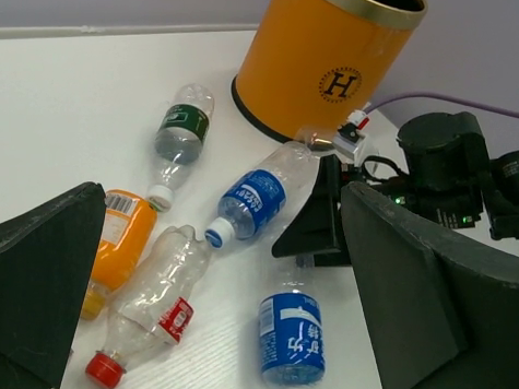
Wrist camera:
**To correct an aim that landed on the orange bottle at 130,216 when the blue-labelled bottle at 261,192 was the target, which way in the image should it move, left or right?**
Right

**Sideways bump of the orange bottle at 130,216 with the gripper: leading edge is right or left, camera view?**
Left

